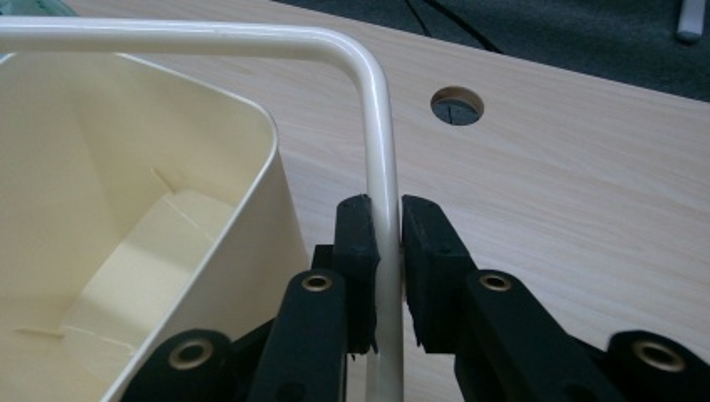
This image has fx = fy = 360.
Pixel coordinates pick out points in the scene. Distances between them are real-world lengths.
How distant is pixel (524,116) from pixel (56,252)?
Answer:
around 15.0 inches
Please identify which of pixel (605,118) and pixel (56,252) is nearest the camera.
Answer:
pixel (56,252)
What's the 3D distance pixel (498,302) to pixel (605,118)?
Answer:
around 13.6 inches
